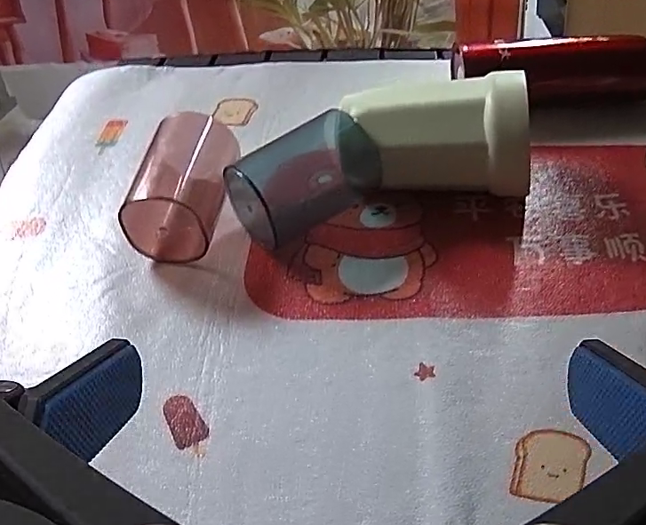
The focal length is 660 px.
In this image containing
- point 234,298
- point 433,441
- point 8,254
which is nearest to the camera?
point 433,441

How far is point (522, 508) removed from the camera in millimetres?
310

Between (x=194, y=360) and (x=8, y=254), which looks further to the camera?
(x=8, y=254)

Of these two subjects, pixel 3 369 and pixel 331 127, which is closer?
pixel 3 369

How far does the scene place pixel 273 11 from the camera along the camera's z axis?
1.100m

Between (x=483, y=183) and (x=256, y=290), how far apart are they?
168 mm

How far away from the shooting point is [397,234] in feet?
1.501

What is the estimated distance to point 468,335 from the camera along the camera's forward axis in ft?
1.283

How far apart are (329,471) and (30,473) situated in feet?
0.911

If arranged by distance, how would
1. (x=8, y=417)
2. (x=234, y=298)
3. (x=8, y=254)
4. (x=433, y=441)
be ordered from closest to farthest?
1. (x=8, y=417)
2. (x=433, y=441)
3. (x=234, y=298)
4. (x=8, y=254)

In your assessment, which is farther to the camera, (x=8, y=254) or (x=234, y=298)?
(x=8, y=254)

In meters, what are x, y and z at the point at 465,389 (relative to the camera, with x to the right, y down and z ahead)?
(0.079, 0.072, 0.365)

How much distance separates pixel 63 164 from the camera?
55.1 centimetres

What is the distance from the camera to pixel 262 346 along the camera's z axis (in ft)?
1.312

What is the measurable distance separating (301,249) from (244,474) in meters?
0.171

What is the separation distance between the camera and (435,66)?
2.006 ft

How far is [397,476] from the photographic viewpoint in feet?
1.088

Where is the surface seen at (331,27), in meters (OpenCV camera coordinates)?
(0.013, -0.396, 1.080)

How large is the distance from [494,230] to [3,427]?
403 millimetres

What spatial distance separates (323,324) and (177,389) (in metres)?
0.097

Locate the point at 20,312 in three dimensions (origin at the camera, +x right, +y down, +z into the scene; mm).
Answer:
(-211, 39, 433)

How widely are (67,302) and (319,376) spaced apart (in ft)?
0.610

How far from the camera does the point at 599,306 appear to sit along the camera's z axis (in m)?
0.394
